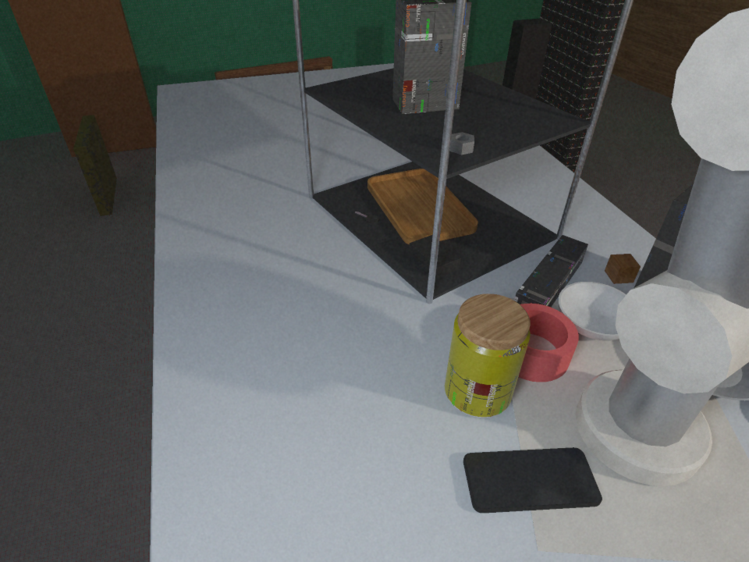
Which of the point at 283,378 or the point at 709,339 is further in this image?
the point at 283,378

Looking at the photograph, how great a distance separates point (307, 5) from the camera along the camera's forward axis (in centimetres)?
353.2

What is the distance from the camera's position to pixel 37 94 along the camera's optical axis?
10.366 feet

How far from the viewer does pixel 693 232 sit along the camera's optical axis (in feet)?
1.451

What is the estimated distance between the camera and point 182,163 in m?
1.144

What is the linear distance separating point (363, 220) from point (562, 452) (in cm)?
54.1

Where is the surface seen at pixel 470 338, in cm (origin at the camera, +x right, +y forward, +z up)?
(10.7, 56.7, -6.4)

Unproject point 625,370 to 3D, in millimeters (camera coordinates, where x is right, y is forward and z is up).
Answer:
(284, 579, -101)

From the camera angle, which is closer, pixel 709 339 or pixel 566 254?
pixel 709 339

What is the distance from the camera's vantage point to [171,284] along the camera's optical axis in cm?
83.0

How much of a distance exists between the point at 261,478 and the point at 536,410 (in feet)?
1.136

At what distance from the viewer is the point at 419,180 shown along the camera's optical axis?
1.077 metres

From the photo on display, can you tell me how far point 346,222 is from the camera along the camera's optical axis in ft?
3.157

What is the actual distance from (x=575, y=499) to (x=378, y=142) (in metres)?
0.912

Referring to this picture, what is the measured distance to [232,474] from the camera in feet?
1.906

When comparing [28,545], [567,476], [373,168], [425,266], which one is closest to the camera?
[567,476]

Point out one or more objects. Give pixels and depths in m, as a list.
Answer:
- bowl (591, 308): 0.790 m
- box (445, 256): 0.846 m

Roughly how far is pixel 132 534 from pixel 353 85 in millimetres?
1305
